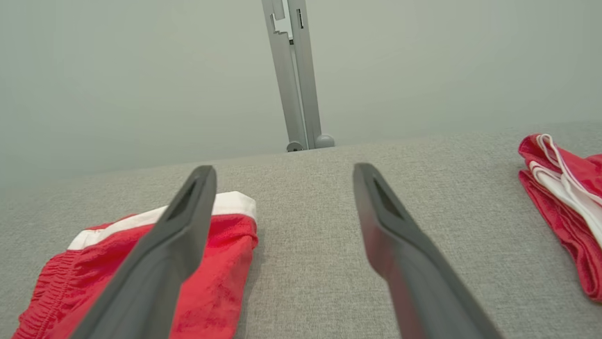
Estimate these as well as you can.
Distance (the surface at [65, 239], the surface at [238, 148]): 46 centimetres
closer one (the surface at [144, 286], the surface at [424, 160]): The surface at [144, 286]
the surface at [65, 239] observed depth: 34 centimetres
the surface at [114, 53] compared to the surface at [33, 126], nearer: The surface at [114, 53]
the surface at [571, 316] distance to camera: 21 centimetres
